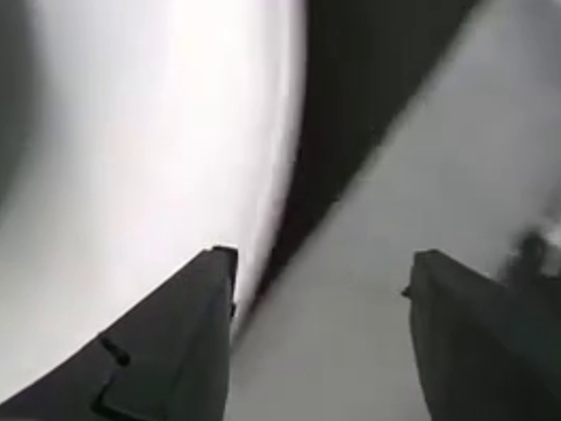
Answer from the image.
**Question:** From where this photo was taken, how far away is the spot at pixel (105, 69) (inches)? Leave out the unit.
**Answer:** 7.5

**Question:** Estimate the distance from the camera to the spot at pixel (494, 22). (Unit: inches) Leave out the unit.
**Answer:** 5.7

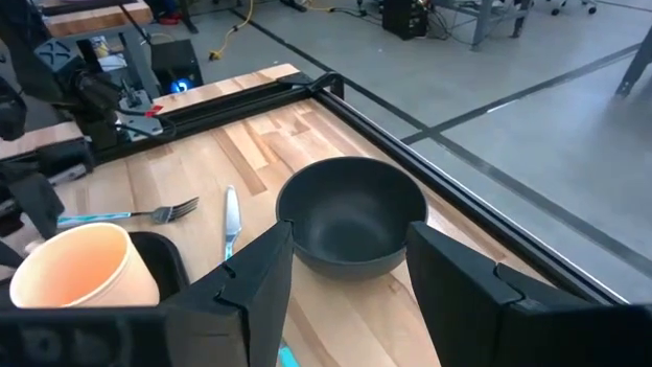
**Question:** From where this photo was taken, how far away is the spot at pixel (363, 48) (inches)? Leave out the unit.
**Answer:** 129.0

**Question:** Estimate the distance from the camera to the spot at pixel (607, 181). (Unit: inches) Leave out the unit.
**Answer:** 68.9

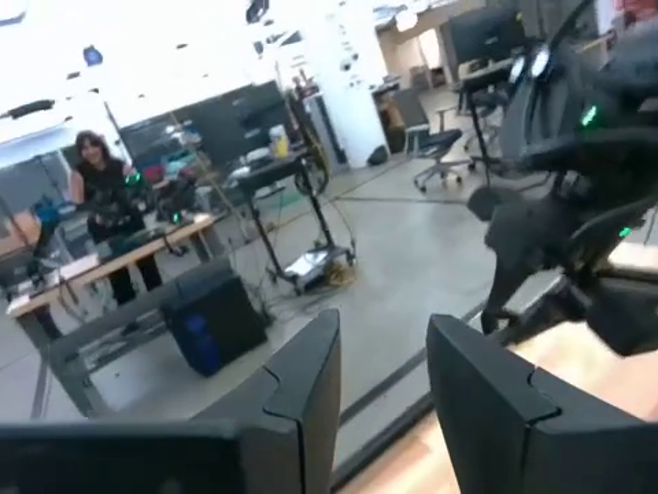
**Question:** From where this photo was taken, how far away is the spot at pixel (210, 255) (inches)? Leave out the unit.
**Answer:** 127.8

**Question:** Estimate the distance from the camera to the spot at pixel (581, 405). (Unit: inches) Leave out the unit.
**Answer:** 2.4

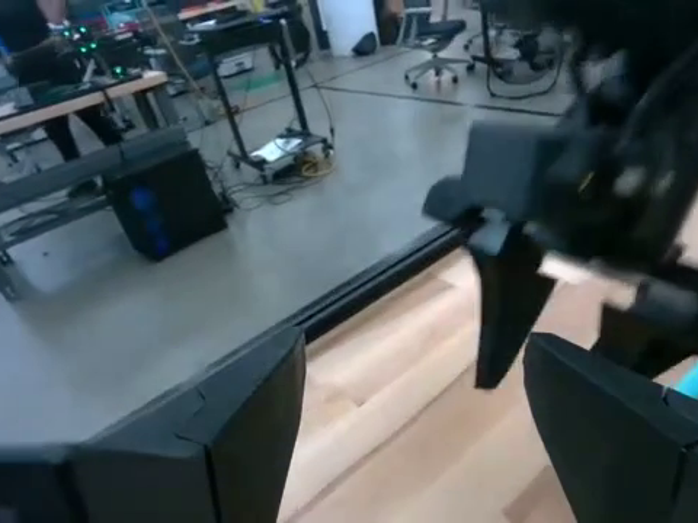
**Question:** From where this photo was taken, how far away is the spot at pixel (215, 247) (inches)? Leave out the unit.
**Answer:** 105.5

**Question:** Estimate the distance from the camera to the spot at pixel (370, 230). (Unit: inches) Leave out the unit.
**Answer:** 98.3

